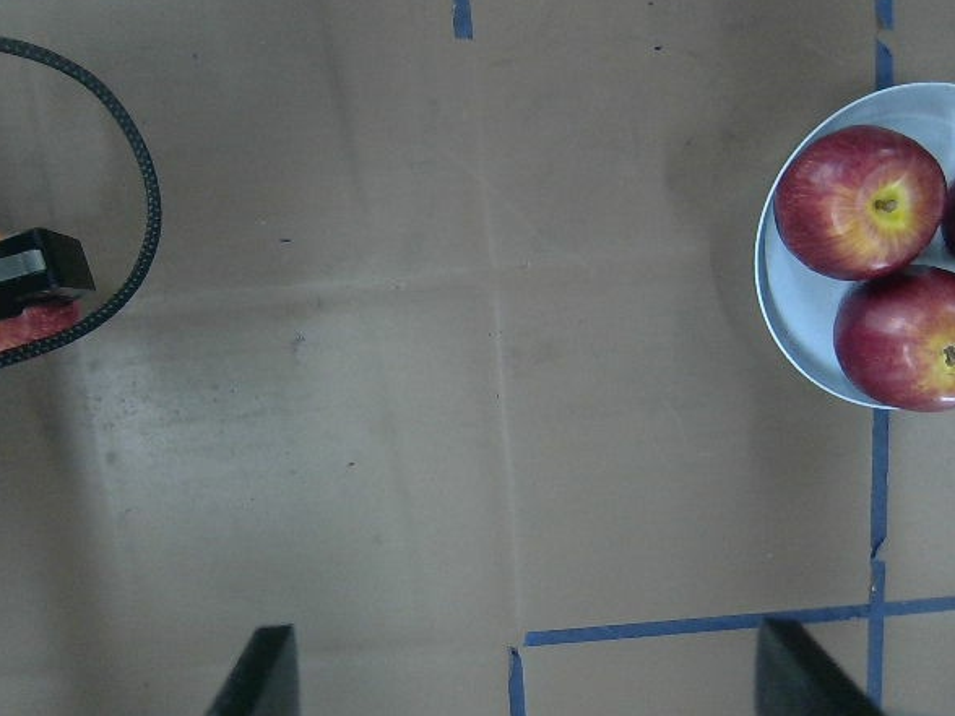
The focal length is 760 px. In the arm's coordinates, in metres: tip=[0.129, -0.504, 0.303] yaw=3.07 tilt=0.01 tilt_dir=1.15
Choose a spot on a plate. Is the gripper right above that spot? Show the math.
Plate: pixel (934, 112)
Where the gripper would land: (489, 402)
Error right in the image: about 0.253 m
Error up in the image: about 0.164 m
Image right, in the arm's axes = (cos(yaw), sin(yaw)) = (cos(3.07), sin(3.07)) = (-0.997, 0.072)
Image up, in the arm's axes = (-sin(yaw), cos(yaw)) = (-0.072, -0.997)
Move = error right * image right + error up * image up = 0.253 * (-0.997, 0.072) + 0.164 * (-0.072, -0.997) = (-0.264, -0.145) m
Target = tip + move = (0.129, -0.504) + (-0.264, -0.145) = (-0.135, -0.649) m
Length of the move = sqrt((-0.264)^2 + (-0.145)^2) = 0.301 m
Lined up (within 0.02 m)? 0.301 >= 0.02, so no
